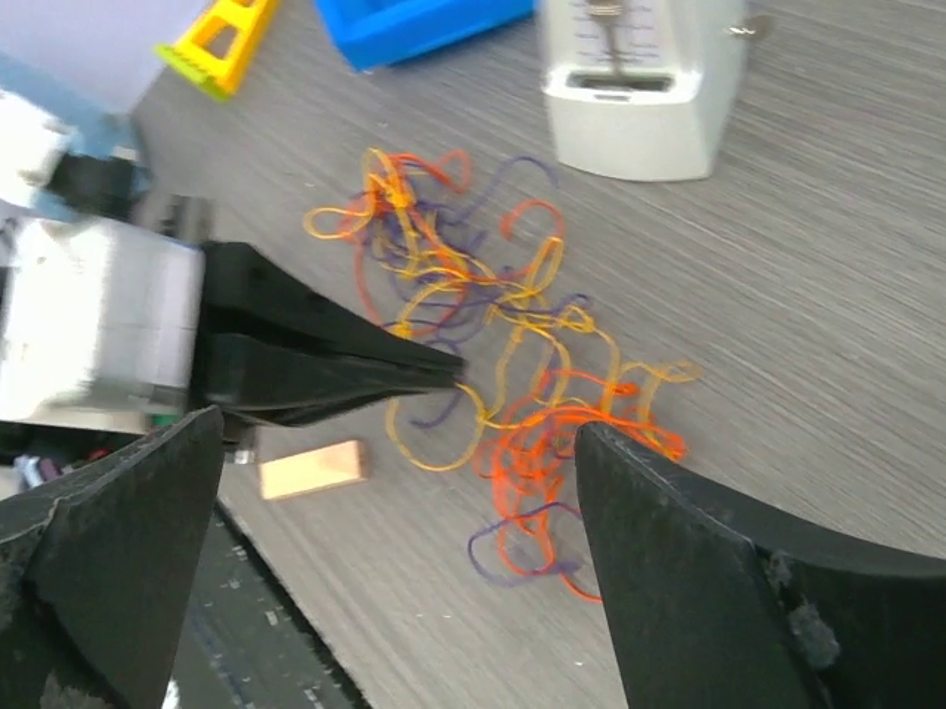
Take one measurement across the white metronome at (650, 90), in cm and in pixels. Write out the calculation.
Real size ≈ 11.0 cm
Endpoints: (544, 90), (738, 90)
Apparent size = 738 − 544 = 194 px
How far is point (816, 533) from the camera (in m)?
0.080
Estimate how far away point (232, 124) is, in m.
0.567
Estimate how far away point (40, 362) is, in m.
0.153
